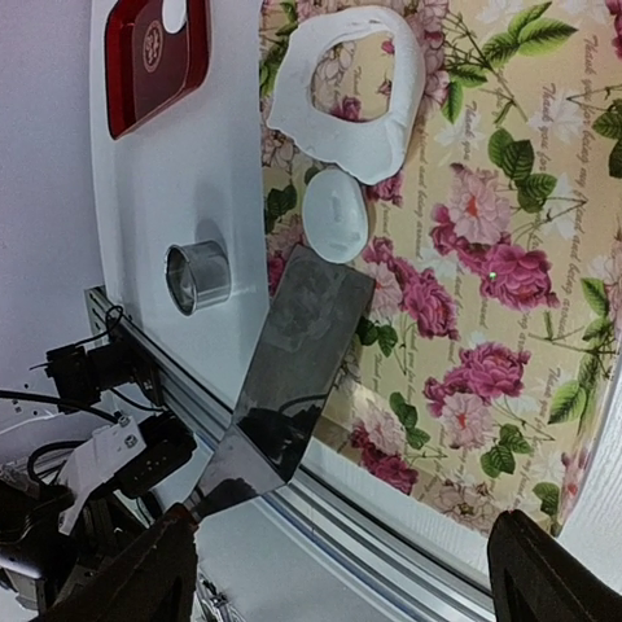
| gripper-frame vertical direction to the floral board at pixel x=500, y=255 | up |
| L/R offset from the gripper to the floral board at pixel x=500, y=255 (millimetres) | right 64 |
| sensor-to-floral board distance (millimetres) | 181 |
